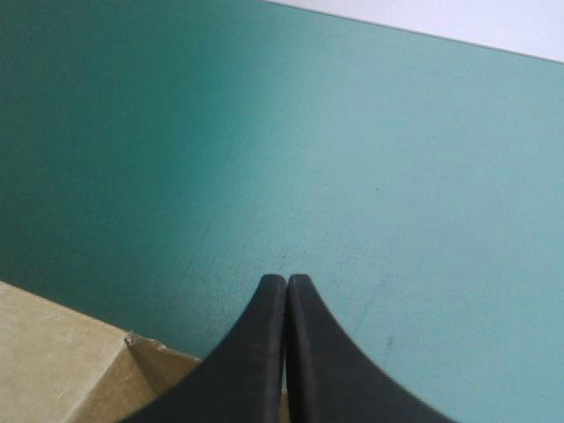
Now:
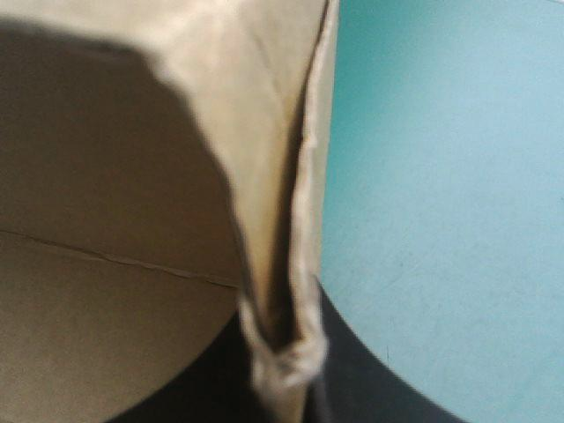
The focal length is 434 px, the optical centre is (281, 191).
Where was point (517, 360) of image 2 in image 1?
[356, 301]
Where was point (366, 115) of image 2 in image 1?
[244, 147]
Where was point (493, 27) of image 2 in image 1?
[326, 56]
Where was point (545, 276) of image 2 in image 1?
[368, 244]
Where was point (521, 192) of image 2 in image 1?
[352, 189]
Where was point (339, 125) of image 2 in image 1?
[227, 160]
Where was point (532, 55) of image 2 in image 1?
[354, 78]
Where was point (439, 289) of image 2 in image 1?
[307, 267]
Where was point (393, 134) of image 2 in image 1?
[266, 160]
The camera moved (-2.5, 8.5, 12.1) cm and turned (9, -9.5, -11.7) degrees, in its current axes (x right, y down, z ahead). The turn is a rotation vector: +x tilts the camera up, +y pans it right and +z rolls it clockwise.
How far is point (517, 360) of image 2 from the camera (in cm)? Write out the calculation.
In image 1: (356, 301)
Lens distortion: small
Without the rotation = (356, 301) rotated by (-9, 9.5, 11.7) degrees = (405, 406)
Shift in x = 405 - 517 = -112 px
Pixels from centre = 405 - 281 = 124 px
Depth = (focal length * move right - pixels from centre * move ahead) / shift = (434 * (-2.5) - 124 * 12.1) / (-112) = (-1085 - 1500.4) / (-112) = -2585.4 / (-112) = 23.1 cm
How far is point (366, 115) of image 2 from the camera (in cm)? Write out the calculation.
In image 1: (244, 147)
Lens distortion: small
Without the rotation = (244, 147) rotated by (-9, 9.5, 11.7) degrees = (318, 216)
Shift in y = 216 - 115 = 101 px
Pixels from centre = 216 - 191 = 25 px
Depth = (focal length * move down - pixels from centre * move ahead) / shift = (434 * 8.5 - 25 * 12.1) / 101 = (3689 - 302.5) / 101 = 3386.5 / 101 = 33.5 cm
